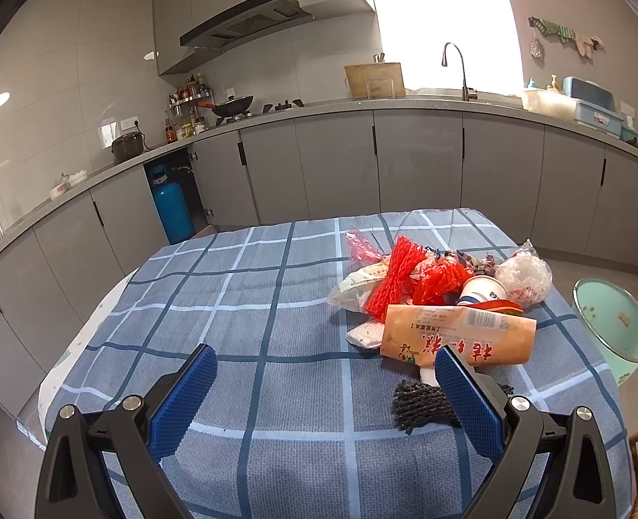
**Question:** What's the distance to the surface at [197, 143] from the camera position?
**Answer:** 160.8cm

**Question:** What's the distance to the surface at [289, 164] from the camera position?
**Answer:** 146.5cm

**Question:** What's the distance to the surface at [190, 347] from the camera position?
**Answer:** 34.4cm

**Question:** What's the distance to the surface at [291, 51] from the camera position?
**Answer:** 154.5cm

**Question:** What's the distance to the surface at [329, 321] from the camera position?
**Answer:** 35.7cm

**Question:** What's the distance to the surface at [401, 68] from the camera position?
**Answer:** 127.3cm

